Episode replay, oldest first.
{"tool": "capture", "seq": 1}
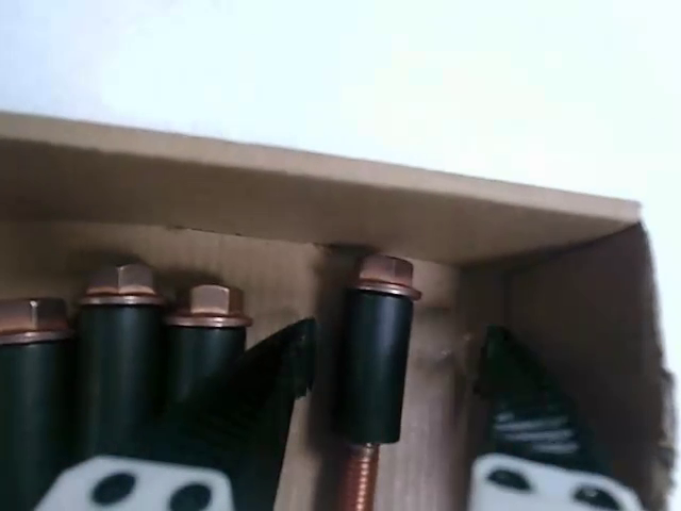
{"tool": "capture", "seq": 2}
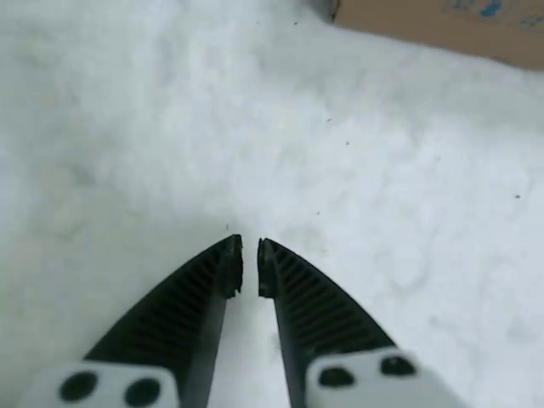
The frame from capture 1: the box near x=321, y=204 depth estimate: 9.2 centimeters
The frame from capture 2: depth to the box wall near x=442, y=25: 15.5 centimeters
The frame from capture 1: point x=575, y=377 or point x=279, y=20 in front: Point x=575, y=377
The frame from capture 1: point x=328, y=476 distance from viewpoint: 11.8 centimeters
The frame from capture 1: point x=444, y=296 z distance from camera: 12.9 centimeters
